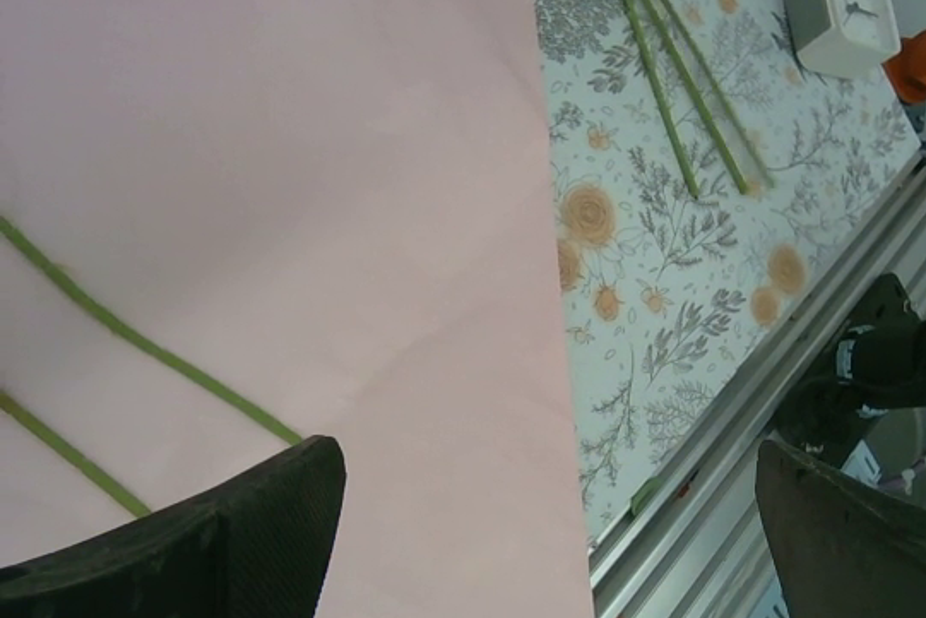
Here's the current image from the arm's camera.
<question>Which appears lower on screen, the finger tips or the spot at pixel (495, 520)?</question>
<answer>The spot at pixel (495, 520) is lower in the shot.</answer>
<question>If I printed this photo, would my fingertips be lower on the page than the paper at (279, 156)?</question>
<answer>Yes.</answer>
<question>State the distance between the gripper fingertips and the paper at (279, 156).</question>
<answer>The gap is 24.4 centimetres.</answer>
